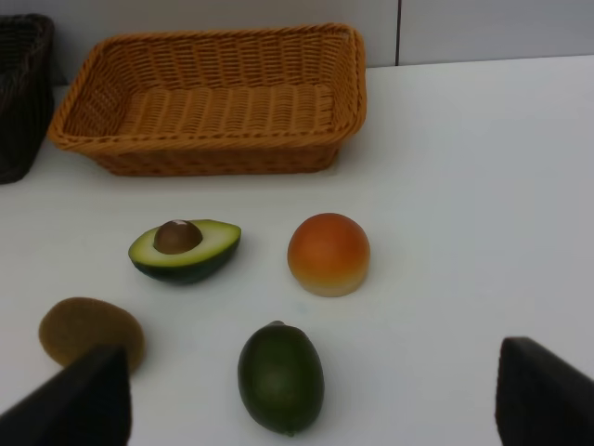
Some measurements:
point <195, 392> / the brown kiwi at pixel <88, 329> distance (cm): 8.7
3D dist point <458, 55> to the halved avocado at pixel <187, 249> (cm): 42.4
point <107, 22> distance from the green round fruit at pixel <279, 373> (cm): 50.0
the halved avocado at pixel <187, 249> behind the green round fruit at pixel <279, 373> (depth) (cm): 9.7
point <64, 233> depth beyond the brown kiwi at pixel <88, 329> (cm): 12.8
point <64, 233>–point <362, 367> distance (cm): 30.1
